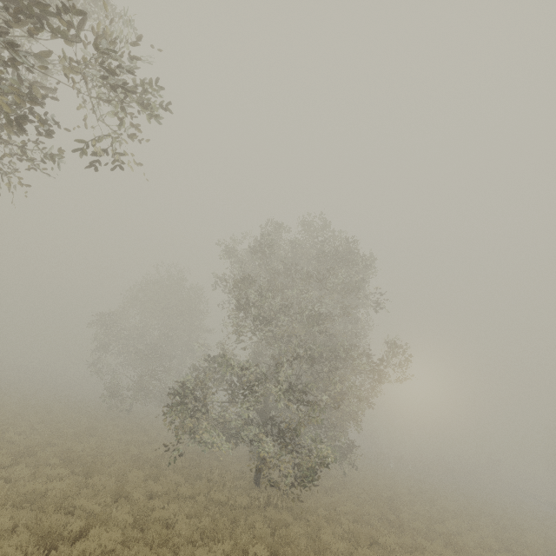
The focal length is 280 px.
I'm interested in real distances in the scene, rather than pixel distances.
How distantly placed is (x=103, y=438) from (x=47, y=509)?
11.9m

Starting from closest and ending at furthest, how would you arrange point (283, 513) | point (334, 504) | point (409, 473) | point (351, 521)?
point (283, 513) → point (351, 521) → point (334, 504) → point (409, 473)

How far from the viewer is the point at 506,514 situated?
72.6 feet

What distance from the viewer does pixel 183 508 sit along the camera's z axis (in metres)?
10.4

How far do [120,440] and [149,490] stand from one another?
32.4 ft

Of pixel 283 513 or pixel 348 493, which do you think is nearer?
pixel 283 513

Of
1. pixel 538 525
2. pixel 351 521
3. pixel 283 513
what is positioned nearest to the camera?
pixel 283 513

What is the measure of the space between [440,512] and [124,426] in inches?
921

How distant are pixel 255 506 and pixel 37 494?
25.3 ft

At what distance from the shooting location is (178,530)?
861 cm

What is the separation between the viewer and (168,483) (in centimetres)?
1167

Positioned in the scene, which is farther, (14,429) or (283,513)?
(14,429)

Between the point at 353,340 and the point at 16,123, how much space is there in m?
20.8

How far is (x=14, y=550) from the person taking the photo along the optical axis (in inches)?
232

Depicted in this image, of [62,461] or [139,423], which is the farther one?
[139,423]

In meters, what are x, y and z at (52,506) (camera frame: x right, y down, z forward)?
(-6.18, 6.25, 7.62)

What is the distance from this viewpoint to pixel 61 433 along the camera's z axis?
1594 cm

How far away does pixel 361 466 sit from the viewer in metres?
31.2

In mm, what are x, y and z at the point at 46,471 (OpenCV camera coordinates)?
(-8797, 7344, 10562)

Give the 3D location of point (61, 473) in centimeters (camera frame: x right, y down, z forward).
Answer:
(-822, 743, 1054)

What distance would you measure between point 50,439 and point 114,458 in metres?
3.59

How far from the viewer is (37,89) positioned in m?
4.54
